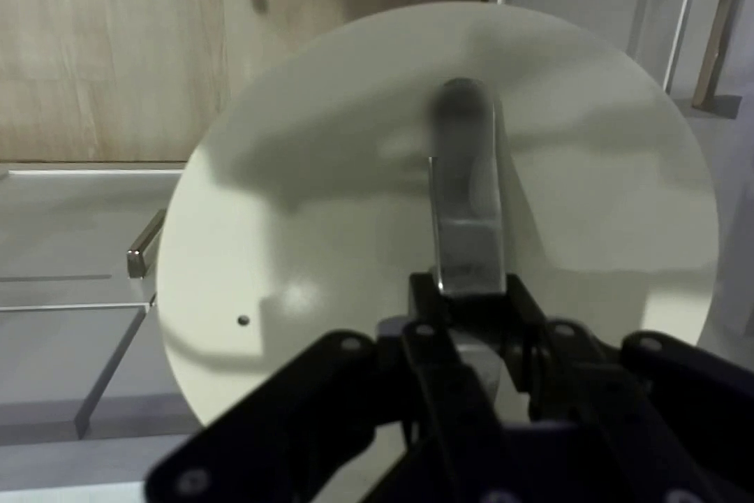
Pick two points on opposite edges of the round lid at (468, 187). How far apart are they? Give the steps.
Actual size ≈ 17.9 cm
Opposite edges: (162, 238), (700, 150)
Apparent size = √((700 - 162)² + (238 - 150)²) = 545 px
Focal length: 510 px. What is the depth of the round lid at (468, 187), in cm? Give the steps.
Depth = focal length × actual size / apparent size = 510 × 17.9 / 545 = 16.8 cm
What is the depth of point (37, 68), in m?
1.069
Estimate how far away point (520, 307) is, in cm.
14.4
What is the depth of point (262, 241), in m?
0.169
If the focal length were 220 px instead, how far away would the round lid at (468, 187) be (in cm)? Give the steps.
Depth = focal length × actual size / apparent size = 220 × 17.9 / 545 = 7.2 cm
